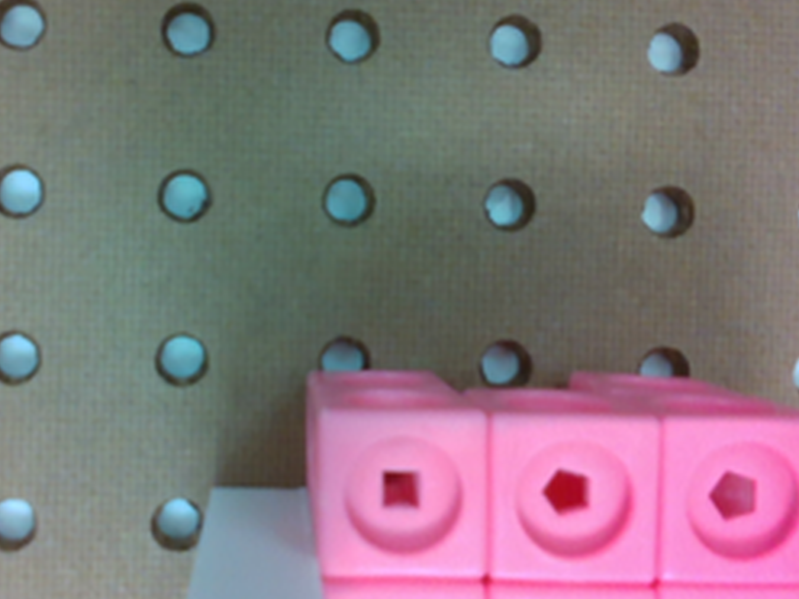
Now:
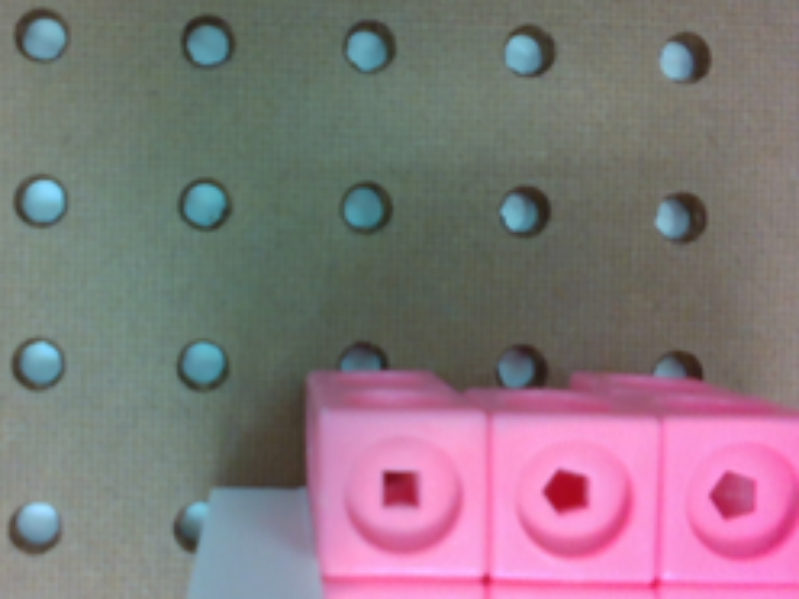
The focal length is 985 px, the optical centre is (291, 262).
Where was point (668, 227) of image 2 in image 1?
[655, 221]
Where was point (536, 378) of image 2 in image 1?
[520, 374]
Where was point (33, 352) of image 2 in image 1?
[9, 346]
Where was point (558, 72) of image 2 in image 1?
[545, 63]
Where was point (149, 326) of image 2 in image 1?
[127, 320]
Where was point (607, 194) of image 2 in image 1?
[593, 188]
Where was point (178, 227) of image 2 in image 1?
[157, 218]
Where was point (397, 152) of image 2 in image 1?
[381, 144]
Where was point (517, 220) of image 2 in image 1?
[501, 214]
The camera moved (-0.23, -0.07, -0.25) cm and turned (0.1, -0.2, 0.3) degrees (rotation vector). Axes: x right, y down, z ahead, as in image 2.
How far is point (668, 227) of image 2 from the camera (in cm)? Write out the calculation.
In image 1: (655, 221)
Lens distortion: small
Without the rotation = (655, 221) rotated by (-0.1, 0.2, -0.3) degrees = (659, 221)
Parallax in x = 659 - 668 = -9 px, too small to triangulate
Depth ≈ 15.5 cm
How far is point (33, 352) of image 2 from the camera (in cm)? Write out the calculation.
In image 1: (9, 346)
Lens distortion: small
Without the rotation = (9, 346) rotated by (-0.1, 0.2, -0.3) degrees = (13, 349)
Parallax in x = 13 - 33 = -20 px
Pixels from centre = 13 - 291 = -278 px
Depth = (focal length · move right - pixels from centre · move ahead) / parallax = (985 · (-0.23) - (-278) · (-0.25)) / (-20) = (-226.55 - 69.5) / (-20) = -296.05 / (-20) = 14.8 cm
